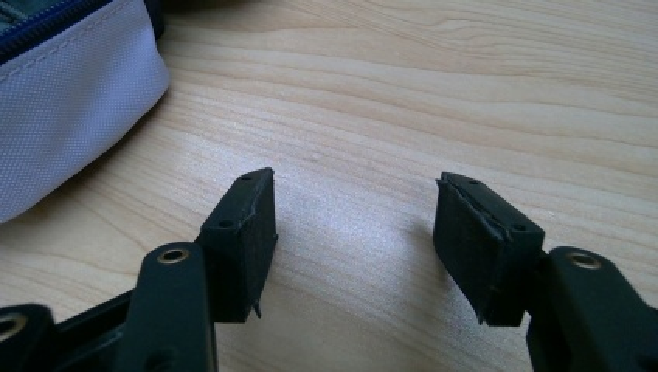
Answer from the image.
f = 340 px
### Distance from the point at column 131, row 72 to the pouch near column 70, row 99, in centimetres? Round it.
2 cm

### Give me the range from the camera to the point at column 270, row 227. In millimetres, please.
90 mm

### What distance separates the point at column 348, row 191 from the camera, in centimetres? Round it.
12 cm

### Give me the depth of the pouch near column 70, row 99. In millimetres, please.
104 mm

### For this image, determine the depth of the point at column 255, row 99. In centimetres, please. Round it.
14 cm

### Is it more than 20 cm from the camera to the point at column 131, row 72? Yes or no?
no

